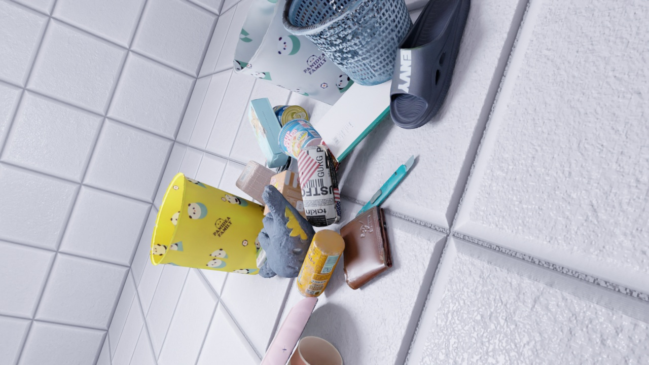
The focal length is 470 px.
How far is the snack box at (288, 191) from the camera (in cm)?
104.1
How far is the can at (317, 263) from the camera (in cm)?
85.7
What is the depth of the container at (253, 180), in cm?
116.8
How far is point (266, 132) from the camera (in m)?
1.181
